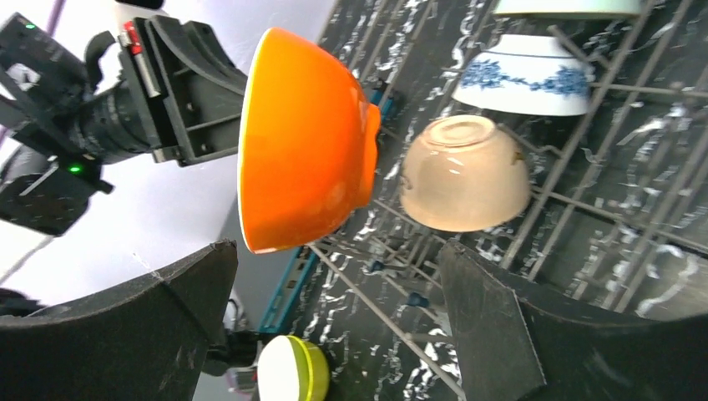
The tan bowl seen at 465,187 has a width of 4 inches.
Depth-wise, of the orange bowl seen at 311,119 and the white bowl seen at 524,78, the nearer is the orange bowl.
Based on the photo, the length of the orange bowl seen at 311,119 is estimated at 4 inches.
